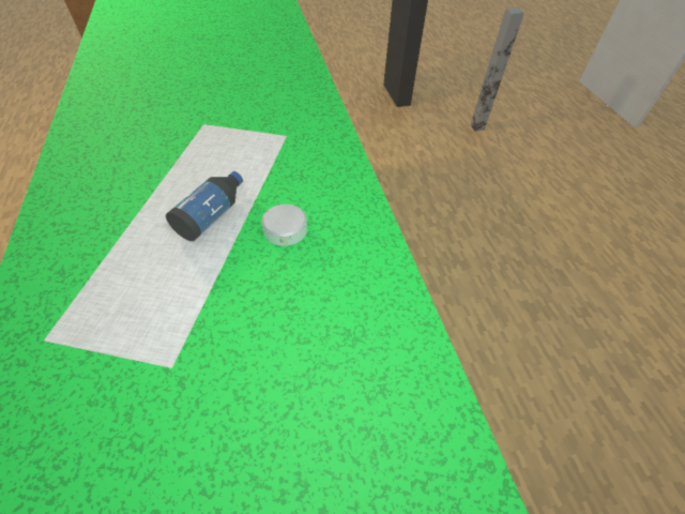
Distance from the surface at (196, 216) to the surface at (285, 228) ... 0.161 meters
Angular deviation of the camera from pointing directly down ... 39 deg
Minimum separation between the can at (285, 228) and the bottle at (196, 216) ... 0.074 meters
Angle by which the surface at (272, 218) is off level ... 0 deg
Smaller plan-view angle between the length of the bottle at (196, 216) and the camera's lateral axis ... 60 deg
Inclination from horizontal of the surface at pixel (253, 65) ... 0 deg
